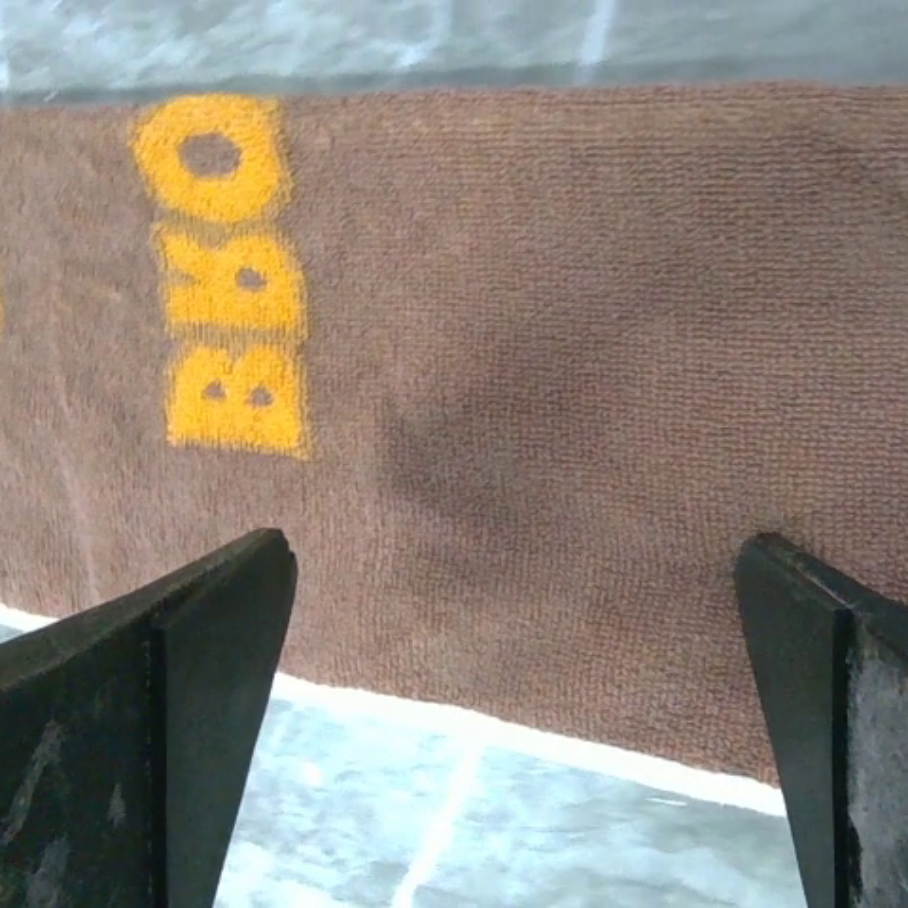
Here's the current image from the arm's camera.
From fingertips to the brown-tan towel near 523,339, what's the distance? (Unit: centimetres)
Right now, the brown-tan towel near 523,339 is 4.3 cm from the gripper tips.

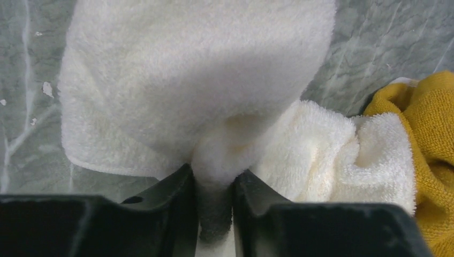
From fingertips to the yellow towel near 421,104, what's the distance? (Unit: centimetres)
Right now, the yellow towel near 421,104 is 14.0 cm from the gripper tips.

